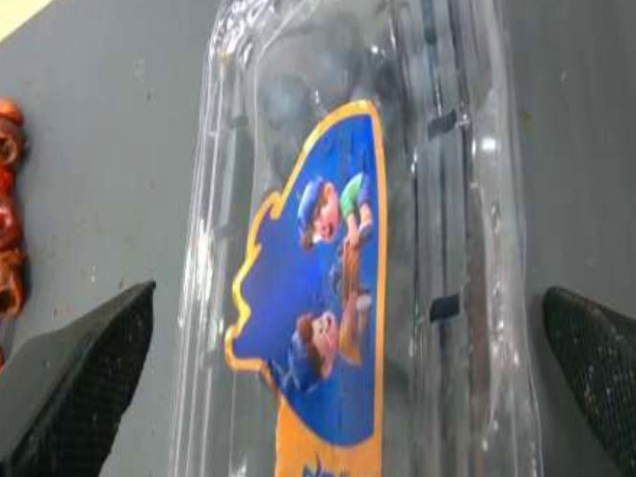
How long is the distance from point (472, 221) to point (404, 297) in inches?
1.12

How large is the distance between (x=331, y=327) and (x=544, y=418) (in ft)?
0.204

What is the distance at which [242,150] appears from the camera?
21.5 centimetres

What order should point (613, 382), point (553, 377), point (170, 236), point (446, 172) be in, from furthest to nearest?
point (170, 236) → point (446, 172) → point (553, 377) → point (613, 382)

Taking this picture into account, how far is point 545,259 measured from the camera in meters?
0.140

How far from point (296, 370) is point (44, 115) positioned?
30.8cm

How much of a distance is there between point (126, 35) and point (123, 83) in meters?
0.032

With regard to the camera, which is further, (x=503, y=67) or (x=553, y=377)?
(x=503, y=67)

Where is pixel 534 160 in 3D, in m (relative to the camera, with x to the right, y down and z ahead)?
(0.068, -0.018, 0.150)

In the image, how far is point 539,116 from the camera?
6.03 inches

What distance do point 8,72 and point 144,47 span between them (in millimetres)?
200

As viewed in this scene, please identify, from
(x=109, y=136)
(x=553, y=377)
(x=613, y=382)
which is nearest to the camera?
(x=613, y=382)

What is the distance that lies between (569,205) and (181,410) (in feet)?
0.518

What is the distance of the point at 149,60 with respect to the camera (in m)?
0.289

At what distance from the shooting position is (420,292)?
0.507ft

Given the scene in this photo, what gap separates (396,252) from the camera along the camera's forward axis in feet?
0.530

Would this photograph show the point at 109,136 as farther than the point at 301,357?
Yes

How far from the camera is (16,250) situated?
0.292 metres

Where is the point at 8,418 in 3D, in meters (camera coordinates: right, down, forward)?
(-0.048, 0.021, 0.070)

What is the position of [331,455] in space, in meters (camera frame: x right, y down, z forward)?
(0.004, 0.042, 0.118)

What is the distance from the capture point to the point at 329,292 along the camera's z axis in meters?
0.132

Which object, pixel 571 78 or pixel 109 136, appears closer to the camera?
pixel 571 78

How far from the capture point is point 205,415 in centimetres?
18.9
